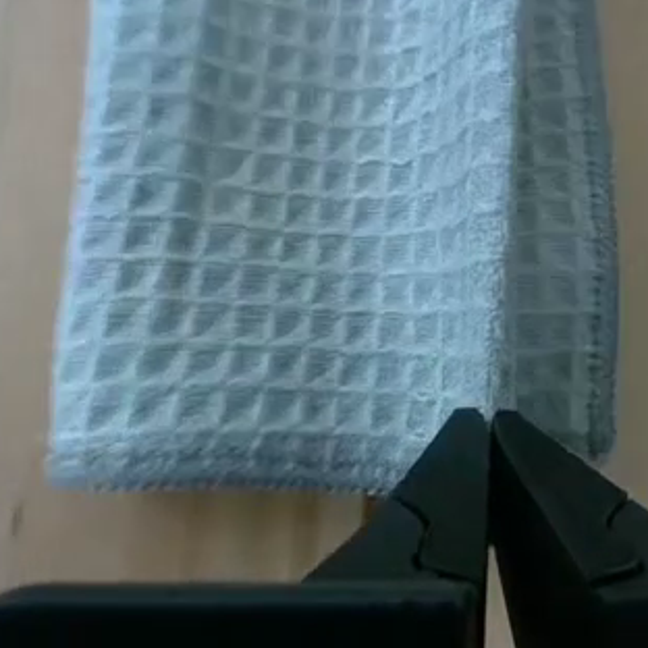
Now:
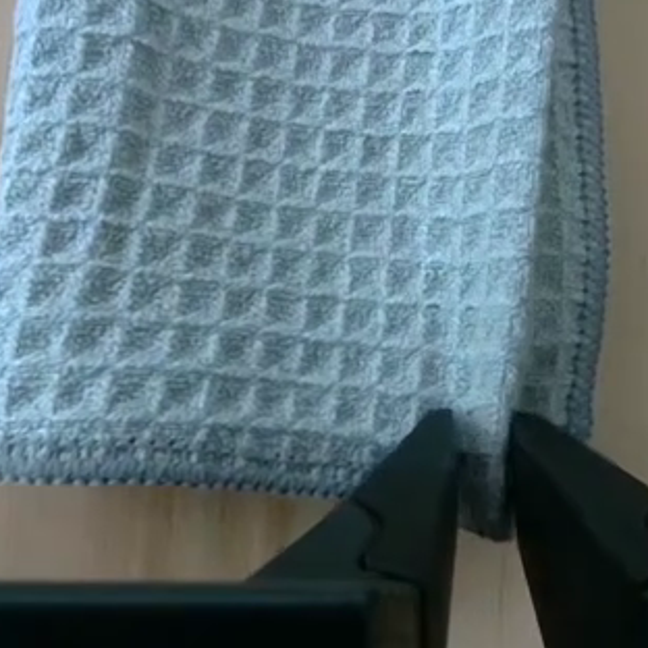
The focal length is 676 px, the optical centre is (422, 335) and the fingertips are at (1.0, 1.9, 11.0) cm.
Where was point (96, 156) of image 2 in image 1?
[160, 202]
